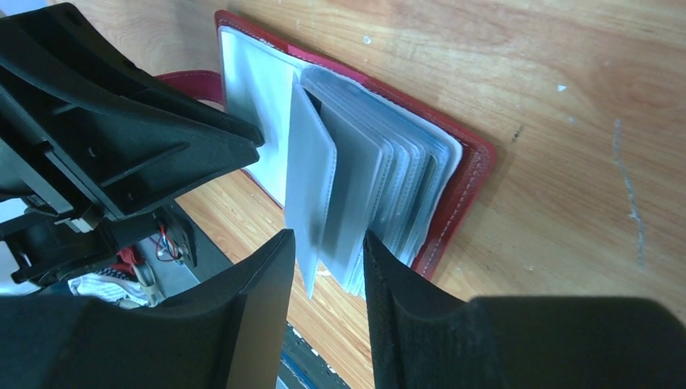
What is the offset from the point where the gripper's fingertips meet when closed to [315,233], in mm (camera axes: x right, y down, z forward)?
(-5, -1, 11)

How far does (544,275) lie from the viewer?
119 millimetres

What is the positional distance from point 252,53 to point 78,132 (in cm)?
9.3

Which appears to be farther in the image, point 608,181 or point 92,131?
point 92,131

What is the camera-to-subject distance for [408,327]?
0.046 metres

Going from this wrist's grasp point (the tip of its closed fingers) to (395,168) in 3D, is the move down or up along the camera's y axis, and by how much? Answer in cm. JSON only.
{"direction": "up", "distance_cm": 2.8}

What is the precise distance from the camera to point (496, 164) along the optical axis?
0.115 meters

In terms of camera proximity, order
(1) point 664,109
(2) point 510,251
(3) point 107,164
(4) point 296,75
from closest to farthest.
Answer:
(1) point 664,109 → (2) point 510,251 → (4) point 296,75 → (3) point 107,164

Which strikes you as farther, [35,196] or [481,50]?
[35,196]

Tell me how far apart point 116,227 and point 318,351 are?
0.294 metres

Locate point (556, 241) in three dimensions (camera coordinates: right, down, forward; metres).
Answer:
(0.070, 0.016, 0.111)

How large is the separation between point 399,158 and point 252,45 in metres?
0.099

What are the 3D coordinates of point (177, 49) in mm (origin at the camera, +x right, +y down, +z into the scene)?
(-117, -103, 249)

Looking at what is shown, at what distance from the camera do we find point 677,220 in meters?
0.088

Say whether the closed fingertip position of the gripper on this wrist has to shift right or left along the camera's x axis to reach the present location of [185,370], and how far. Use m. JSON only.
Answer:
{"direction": "left", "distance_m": 0.018}

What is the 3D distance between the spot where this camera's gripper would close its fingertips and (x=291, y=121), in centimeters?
5.5

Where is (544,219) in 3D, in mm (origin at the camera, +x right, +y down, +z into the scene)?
(66, 9, 111)

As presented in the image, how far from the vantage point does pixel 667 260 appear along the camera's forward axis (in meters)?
0.092

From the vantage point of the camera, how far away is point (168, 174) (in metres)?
0.189

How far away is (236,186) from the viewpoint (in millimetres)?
270

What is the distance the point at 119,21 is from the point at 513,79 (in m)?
0.344

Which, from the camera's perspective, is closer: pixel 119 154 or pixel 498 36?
pixel 498 36

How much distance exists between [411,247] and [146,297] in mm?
880

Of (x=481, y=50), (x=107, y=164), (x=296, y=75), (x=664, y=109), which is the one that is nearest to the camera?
(x=664, y=109)

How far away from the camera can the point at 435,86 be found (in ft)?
0.392

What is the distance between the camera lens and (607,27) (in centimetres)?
8.2

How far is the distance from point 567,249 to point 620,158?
0.109ft
